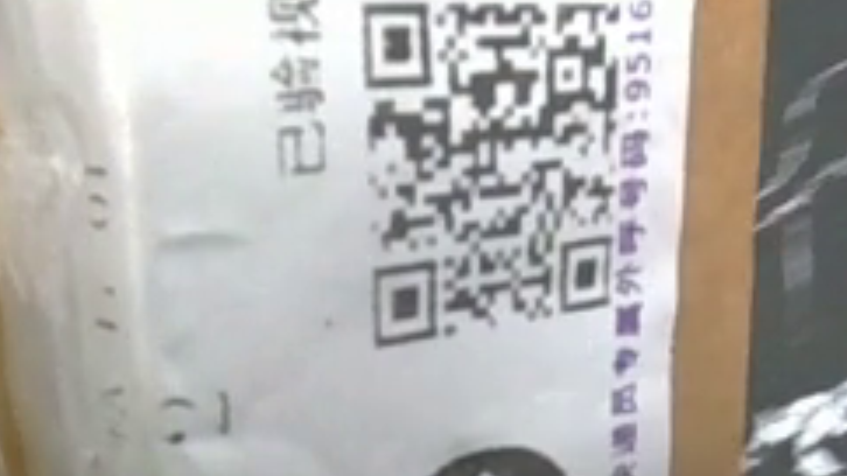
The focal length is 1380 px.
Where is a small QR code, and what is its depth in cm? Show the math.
Location: (488, 92)
Edge pixels: (490, 5), (490, 323)
Span in pixels = 323 − 5 = 318 px
Actual span ≈ 1.6 cm
Depth = focal length × actual span / span in pixels = 1380 × 1.6 / 318 = 6.9 cm
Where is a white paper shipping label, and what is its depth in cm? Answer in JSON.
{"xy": [341, 75], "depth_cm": 6.4}
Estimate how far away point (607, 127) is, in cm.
7.3
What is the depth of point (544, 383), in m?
0.075
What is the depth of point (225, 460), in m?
0.066
